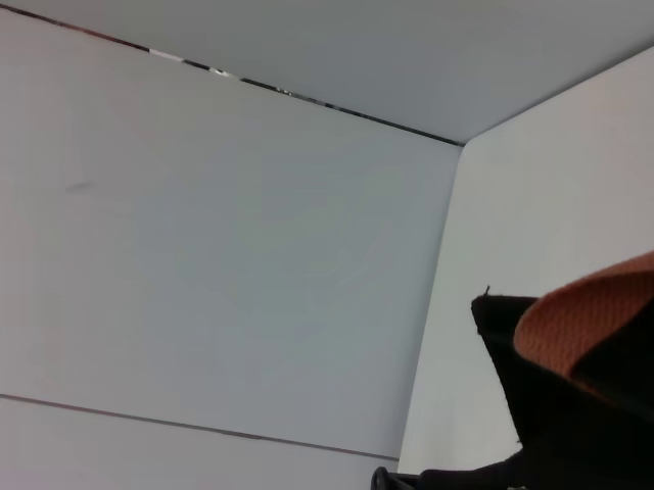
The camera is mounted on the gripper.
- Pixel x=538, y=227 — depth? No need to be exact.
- Around 57cm.
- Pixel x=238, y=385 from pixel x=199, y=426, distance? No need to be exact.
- Around 6cm.
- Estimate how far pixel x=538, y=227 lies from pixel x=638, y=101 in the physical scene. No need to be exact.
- Around 14cm.
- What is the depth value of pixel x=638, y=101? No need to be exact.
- Around 48cm.
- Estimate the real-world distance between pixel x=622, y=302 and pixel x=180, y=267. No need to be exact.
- Around 60cm.
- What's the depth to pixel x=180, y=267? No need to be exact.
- Around 72cm.
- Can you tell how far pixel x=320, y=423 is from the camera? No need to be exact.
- Around 75cm.
